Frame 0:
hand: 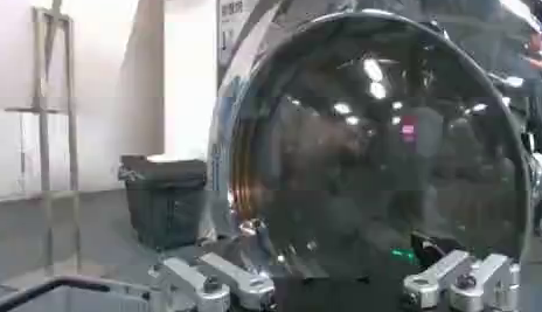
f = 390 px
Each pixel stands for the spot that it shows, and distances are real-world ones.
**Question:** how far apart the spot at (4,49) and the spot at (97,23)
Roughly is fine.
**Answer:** 0.3 m

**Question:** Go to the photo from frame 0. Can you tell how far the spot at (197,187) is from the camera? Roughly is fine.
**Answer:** 2.1 m

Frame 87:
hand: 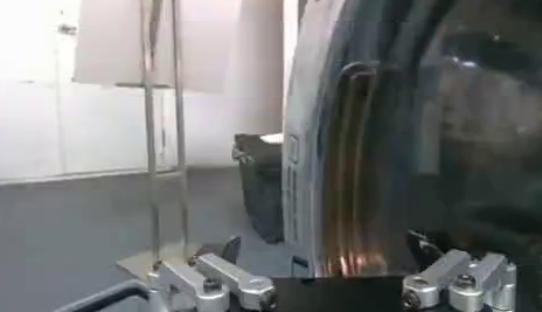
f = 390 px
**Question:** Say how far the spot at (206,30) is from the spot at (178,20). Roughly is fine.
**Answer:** 0.1 m

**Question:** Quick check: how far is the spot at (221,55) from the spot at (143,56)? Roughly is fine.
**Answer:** 0.3 m

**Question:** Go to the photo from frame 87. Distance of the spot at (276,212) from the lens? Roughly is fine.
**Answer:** 1.8 m

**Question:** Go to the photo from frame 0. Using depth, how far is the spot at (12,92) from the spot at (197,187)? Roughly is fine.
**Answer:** 1.0 m

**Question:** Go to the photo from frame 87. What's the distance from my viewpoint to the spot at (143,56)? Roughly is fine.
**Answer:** 1.3 m

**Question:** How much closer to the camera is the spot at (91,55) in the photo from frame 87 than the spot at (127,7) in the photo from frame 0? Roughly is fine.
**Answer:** 0.4 m

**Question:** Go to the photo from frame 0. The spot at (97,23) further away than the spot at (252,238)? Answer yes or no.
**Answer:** Yes

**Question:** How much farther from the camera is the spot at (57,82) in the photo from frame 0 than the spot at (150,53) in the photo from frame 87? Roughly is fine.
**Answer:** 0.2 m

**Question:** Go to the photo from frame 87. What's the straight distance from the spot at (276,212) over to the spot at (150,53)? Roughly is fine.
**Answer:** 0.9 m

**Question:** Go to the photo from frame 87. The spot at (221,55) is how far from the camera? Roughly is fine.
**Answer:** 1.5 m

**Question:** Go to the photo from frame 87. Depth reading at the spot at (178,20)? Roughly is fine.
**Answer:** 1.4 m

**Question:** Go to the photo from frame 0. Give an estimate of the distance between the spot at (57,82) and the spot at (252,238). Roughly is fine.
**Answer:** 1.3 m

